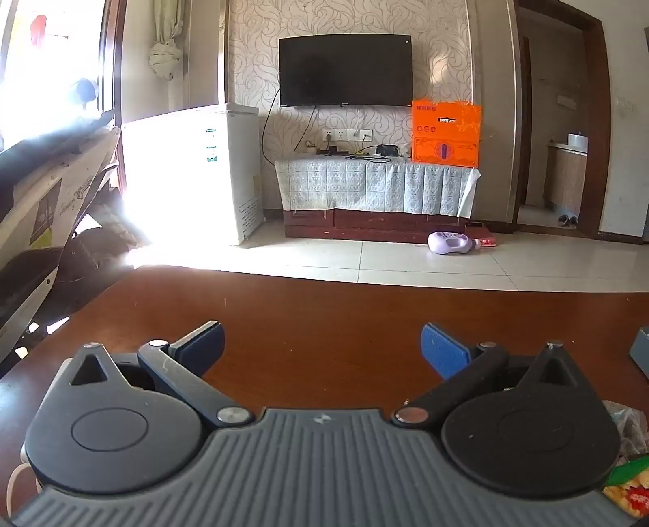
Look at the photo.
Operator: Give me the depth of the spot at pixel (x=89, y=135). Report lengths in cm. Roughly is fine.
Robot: 64 cm or so.
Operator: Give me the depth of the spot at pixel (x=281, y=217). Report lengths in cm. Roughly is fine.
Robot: 216 cm or so.
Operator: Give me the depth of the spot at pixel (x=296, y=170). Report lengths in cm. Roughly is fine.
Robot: 177 cm or so.
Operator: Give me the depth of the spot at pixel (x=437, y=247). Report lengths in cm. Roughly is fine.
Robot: 156 cm or so.
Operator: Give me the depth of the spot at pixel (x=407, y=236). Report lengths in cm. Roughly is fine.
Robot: 180 cm or so.
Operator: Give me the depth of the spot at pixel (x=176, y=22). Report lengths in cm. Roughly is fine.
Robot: 168 cm or so.
